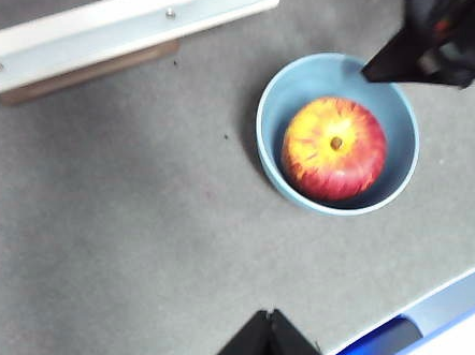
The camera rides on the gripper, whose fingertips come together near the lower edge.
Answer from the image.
Fingers closer to the apple or the blue bowl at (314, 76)? Answer: The apple
